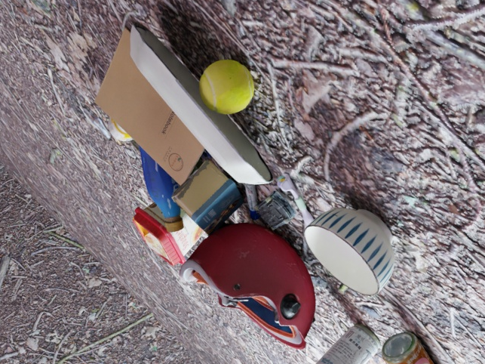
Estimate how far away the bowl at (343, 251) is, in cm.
84.8
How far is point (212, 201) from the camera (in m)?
1.054
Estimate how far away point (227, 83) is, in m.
0.795
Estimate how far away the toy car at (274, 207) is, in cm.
102.5
